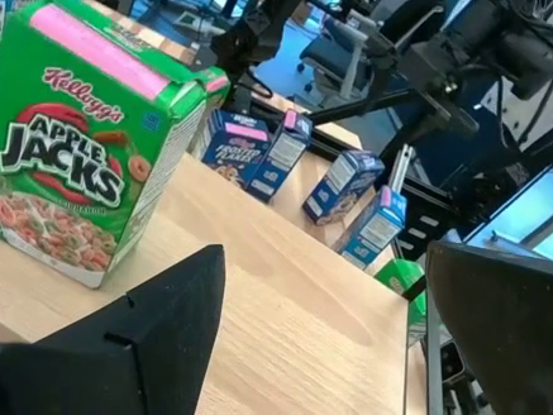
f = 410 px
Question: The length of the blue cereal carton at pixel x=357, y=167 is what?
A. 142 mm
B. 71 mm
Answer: A

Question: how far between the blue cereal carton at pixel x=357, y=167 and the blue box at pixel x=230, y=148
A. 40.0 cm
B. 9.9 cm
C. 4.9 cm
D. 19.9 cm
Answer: D

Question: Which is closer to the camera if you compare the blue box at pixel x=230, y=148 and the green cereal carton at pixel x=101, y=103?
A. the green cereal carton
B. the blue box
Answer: A

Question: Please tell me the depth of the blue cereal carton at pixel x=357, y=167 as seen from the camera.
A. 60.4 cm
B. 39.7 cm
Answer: A

